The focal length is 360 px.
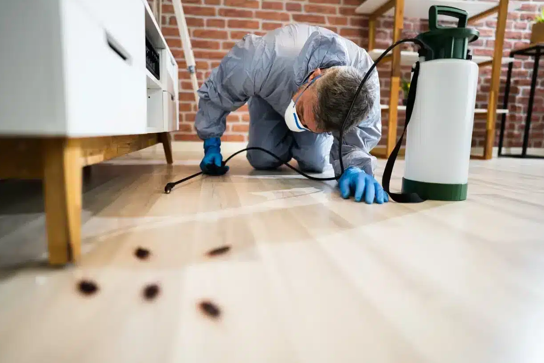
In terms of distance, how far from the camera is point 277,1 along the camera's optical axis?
307cm

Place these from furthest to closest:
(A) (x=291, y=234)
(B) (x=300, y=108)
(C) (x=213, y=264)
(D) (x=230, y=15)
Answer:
(D) (x=230, y=15), (B) (x=300, y=108), (A) (x=291, y=234), (C) (x=213, y=264)

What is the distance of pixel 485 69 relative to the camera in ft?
11.2

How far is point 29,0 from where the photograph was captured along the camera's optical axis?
46cm

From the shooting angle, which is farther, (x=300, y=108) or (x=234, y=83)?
(x=234, y=83)

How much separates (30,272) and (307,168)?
1428 mm

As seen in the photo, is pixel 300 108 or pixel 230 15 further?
pixel 230 15

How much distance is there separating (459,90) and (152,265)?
0.90 metres

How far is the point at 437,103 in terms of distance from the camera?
101 cm

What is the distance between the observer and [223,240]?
27.5 inches

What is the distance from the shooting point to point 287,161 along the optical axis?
2.07 metres

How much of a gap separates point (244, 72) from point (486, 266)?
1.14m

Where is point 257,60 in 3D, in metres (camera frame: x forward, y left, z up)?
(1.44, 0.06, 0.48)

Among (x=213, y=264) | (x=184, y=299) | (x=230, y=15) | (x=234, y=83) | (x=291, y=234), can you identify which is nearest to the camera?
(x=184, y=299)

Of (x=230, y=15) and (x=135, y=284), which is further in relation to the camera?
(x=230, y=15)

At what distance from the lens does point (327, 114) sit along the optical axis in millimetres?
1063

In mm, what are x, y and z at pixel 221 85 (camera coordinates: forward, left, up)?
(1584, 218, 415)

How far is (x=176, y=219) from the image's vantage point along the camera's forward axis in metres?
0.84

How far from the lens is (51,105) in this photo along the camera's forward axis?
480 mm

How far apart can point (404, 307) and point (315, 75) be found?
88 centimetres

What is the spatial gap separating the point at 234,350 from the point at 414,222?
609 millimetres

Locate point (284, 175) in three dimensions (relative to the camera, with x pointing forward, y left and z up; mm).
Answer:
(1665, -57, 25)

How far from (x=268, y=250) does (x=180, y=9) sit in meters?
2.06
